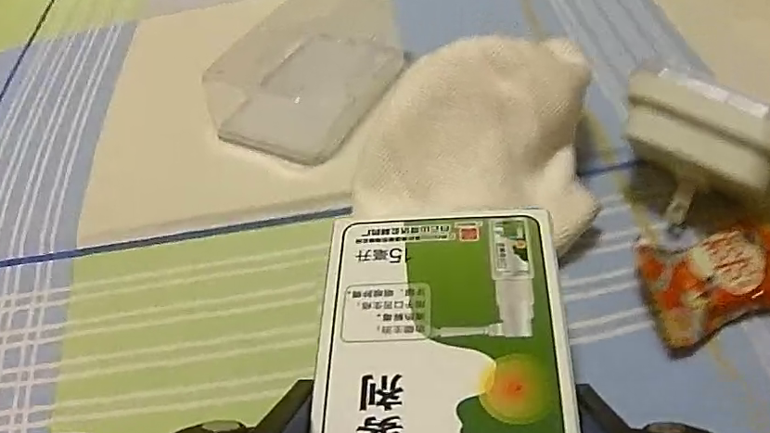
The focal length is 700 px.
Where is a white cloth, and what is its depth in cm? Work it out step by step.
Location: (477, 127)
Edge pixels: (375, 112), (575, 148)
Apparent size = √((575 - 375)² + (148 - 112)²) = 203 px
Real size ≈ 7.0 cm
Distance from the camera = focal length · real size / apparent size = 700 · 7.0 / 203 = 24.1 cm
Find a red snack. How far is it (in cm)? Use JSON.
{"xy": [740, 270], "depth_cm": 21.7}
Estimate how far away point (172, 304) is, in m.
0.227
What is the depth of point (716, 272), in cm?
21.7
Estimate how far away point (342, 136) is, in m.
0.283
